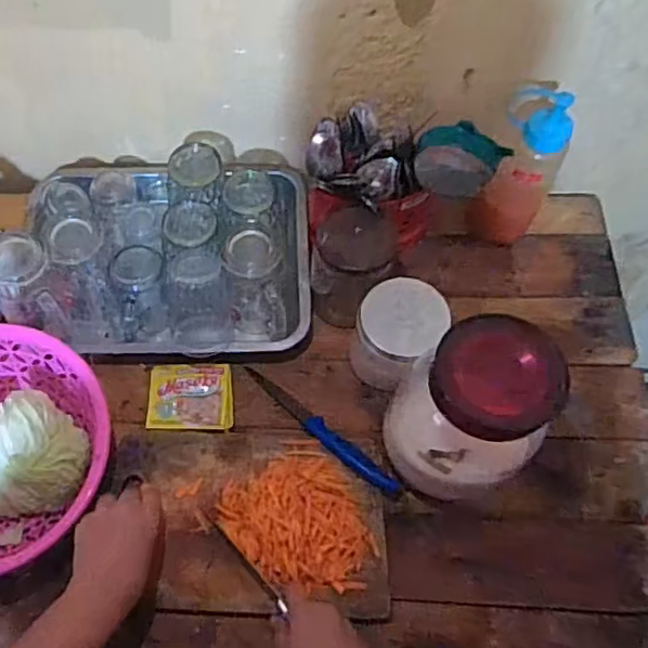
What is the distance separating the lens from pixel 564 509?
2.334 feet

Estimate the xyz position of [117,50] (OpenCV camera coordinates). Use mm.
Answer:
(-230, -297, 700)

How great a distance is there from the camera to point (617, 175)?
0.884 m

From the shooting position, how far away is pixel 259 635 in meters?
0.638

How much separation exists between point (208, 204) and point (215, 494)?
12.31 inches

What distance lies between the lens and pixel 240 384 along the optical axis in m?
0.740

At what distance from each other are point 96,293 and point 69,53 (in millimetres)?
265

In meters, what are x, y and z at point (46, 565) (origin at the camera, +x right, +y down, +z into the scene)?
(-0.299, 0.260, 0.648)

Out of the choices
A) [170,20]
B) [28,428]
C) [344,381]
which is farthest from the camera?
[344,381]

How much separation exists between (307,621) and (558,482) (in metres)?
0.313

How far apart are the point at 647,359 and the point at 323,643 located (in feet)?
4.490

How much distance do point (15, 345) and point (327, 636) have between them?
1.426 ft

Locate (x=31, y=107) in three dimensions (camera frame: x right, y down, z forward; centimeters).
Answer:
(-35.8, -26.1, 75.7)

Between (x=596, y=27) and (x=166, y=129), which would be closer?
(x=596, y=27)

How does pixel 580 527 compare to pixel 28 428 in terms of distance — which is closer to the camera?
pixel 28 428

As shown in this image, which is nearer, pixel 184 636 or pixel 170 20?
pixel 184 636

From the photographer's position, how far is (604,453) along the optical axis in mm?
736

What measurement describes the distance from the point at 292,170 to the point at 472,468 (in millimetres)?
431

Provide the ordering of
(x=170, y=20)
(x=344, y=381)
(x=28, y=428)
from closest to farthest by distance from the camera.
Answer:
(x=28, y=428) → (x=170, y=20) → (x=344, y=381)

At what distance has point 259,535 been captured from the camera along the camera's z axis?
2.064 ft

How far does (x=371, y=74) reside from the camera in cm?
73.1

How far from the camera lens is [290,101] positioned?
30.00 inches

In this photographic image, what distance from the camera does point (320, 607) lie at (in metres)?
0.566
